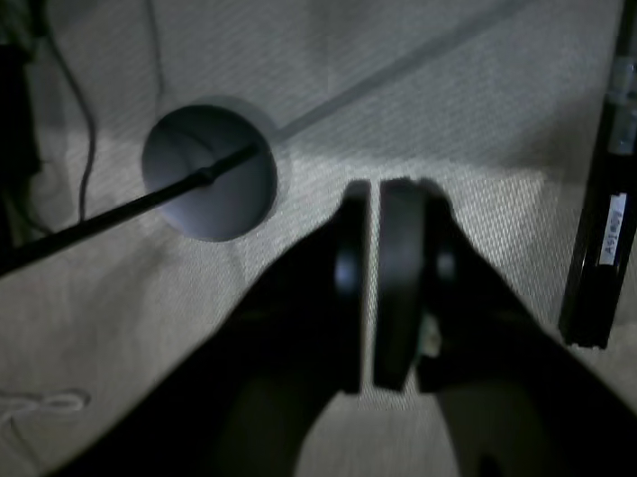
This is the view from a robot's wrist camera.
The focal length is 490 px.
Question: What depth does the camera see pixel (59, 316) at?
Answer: Pixel (59, 316) sits about 410 millimetres away.

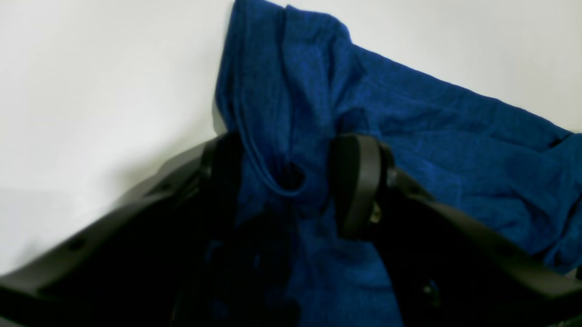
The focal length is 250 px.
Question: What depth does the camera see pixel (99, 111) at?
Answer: Pixel (99, 111) sits about 104 millimetres away.

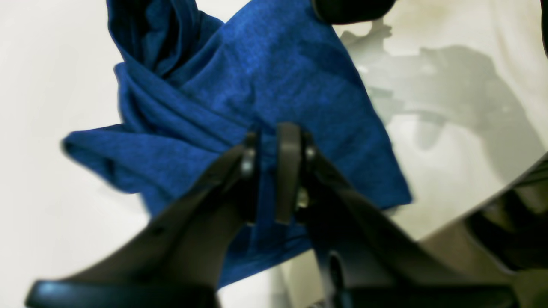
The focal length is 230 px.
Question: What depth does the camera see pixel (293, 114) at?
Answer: Pixel (293, 114) sits about 166 millimetres away.

